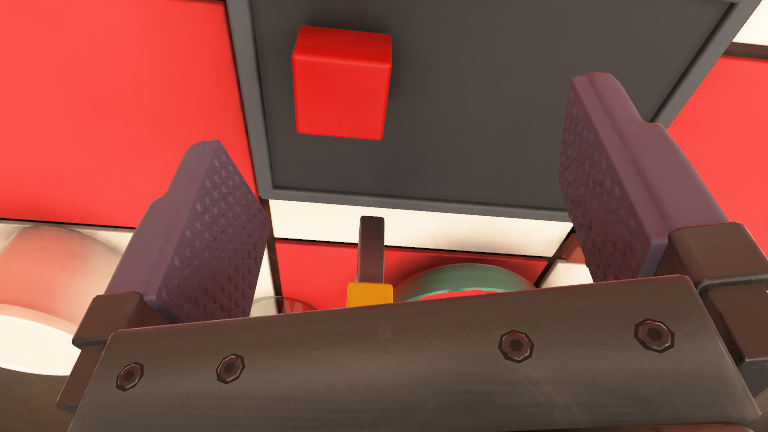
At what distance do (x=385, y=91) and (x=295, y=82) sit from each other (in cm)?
3.8

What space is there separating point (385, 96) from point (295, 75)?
38 millimetres

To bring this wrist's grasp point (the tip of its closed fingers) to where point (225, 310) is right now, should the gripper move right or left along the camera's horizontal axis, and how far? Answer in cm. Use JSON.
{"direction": "left", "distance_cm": 4.6}

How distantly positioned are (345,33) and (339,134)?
43 mm

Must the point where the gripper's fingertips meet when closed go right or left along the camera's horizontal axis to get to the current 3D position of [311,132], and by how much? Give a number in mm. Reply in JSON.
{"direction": "left", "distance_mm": 37}

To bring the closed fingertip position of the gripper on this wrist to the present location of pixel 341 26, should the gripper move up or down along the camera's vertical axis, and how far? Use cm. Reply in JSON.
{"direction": "up", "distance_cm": 6.8}

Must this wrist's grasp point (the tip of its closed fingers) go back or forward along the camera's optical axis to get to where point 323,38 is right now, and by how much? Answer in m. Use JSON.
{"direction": "forward", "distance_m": 0.051}

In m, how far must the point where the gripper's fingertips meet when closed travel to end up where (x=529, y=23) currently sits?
0.110

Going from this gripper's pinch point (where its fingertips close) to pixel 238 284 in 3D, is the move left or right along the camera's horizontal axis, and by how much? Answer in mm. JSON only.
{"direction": "left", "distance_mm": 45}

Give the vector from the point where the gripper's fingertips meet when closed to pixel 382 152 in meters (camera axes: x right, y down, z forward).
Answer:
(-0.004, -0.020, 0.119)

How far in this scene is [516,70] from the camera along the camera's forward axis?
0.209 metres

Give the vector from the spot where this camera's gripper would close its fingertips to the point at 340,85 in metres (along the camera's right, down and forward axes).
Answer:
(-0.022, -0.038, 0.051)

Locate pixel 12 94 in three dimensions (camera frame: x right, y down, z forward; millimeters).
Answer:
(-223, -73, 262)

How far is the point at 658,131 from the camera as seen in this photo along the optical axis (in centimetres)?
9.0

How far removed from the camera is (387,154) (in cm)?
25.0

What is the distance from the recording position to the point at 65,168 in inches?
12.13

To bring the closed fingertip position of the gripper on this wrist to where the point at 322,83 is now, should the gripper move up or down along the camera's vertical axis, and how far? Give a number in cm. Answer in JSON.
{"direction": "up", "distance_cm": 3.8}

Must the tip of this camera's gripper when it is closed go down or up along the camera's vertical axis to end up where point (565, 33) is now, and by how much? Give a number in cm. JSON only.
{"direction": "up", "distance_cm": 6.5}

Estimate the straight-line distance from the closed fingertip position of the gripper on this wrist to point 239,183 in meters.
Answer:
0.048

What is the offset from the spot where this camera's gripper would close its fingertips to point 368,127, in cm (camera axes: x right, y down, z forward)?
(-1.1, -2.4, 6.7)
